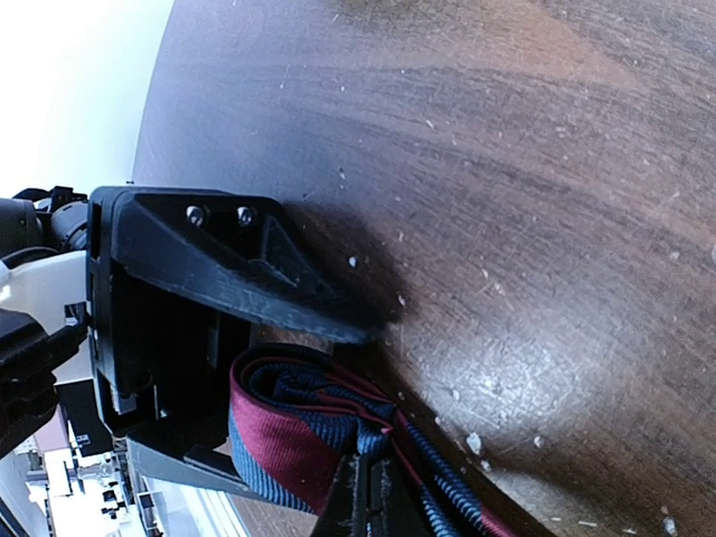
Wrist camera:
Is the small roll at (281, 430) less than 6 centimeters away from where the picture was taken?
A. No B. Yes
A
I want to know how far the point at (338, 416) is from the camera.
A. 9.1 centimeters B. 14.9 centimeters C. 24.4 centimeters D. 5.5 centimeters
A
What's the distance to the point at (687, 302) from the camera position?
A. 4.8 centimeters B. 8.3 centimeters
A
Depth of the point at (415, 41) from the viewer?
A. 14.1 centimeters B. 9.3 centimeters C. 6.1 centimeters
B
Which of the point at (345, 347) and the point at (154, 55) is at the greater distance from the camera?
A. the point at (154, 55) B. the point at (345, 347)
A
What's the length of the vector from the point at (446, 132) to the small roll at (281, 430)?
A. 8.4 centimeters B. 4.2 centimeters C. 16.5 centimeters
A
